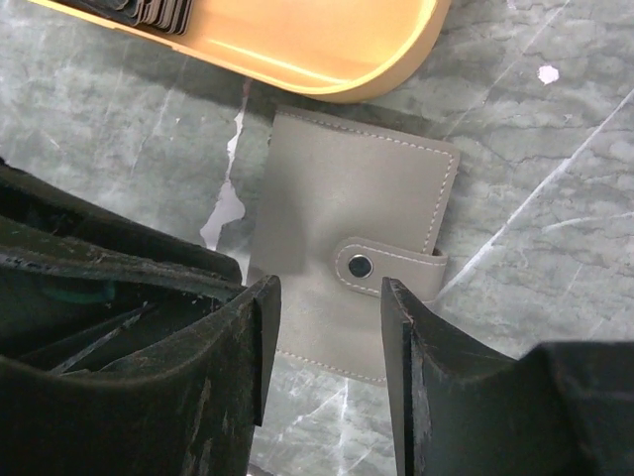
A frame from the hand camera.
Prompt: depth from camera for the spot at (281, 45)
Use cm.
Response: 18.0 centimetres

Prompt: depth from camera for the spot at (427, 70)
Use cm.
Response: 16.7 centimetres

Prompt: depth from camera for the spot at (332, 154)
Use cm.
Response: 17.0 centimetres

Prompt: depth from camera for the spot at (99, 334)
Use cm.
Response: 12.5 centimetres

